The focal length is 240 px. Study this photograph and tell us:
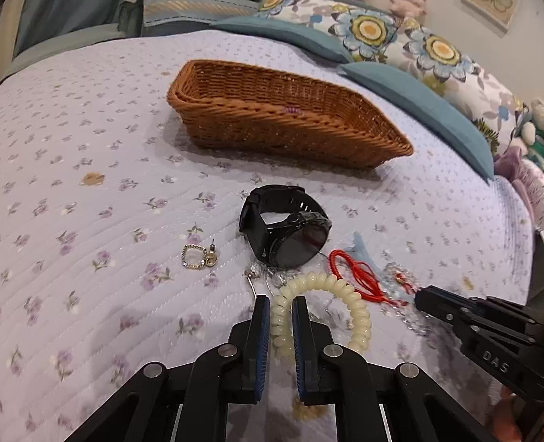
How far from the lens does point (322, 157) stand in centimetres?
27.8

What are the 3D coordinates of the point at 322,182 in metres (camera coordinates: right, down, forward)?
(0.054, -0.042, 0.259)

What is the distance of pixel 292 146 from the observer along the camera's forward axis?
0.831 feet

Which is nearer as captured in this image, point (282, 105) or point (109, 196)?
point (109, 196)

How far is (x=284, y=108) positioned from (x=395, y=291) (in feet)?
0.990

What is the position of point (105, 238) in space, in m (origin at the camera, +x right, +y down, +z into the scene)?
(-0.111, 0.009, 0.135)

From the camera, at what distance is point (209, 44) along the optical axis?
2.107 feet

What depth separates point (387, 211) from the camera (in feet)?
0.847

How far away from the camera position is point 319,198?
239mm

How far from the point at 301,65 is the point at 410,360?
2.691 ft

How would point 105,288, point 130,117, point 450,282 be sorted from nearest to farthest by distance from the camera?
1. point 105,288
2. point 450,282
3. point 130,117

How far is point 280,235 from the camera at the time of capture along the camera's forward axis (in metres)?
0.146

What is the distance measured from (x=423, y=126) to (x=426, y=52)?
0.410 meters

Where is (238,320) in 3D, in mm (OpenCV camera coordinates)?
(-19, 57, 131)

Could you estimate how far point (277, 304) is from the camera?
0.124 metres

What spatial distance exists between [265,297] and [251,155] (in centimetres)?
17.6

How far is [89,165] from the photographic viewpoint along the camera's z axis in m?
0.173

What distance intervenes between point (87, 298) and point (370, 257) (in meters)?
0.215

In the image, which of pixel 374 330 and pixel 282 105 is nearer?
pixel 374 330

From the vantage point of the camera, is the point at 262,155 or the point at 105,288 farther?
the point at 262,155

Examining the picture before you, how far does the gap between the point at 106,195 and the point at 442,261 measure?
0.331 m

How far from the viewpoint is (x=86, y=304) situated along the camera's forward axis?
0.339 feet

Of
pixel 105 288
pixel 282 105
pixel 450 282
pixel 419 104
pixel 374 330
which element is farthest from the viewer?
pixel 419 104
